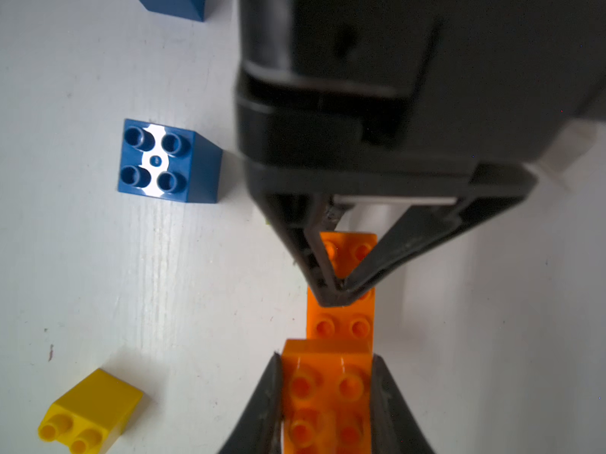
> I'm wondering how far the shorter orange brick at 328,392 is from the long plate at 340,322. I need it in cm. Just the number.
3.0
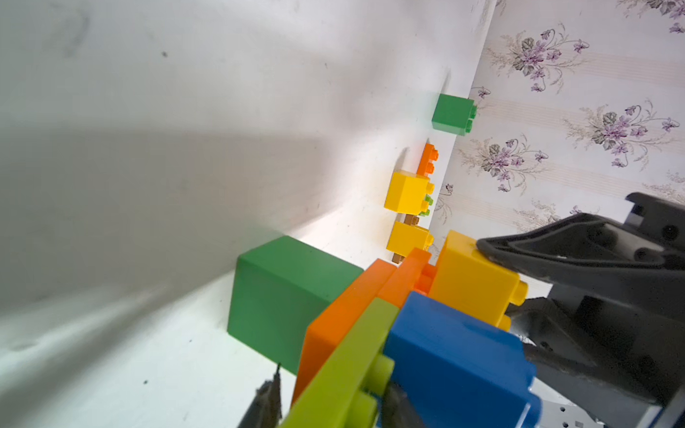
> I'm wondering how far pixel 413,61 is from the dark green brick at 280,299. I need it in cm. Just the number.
19.8
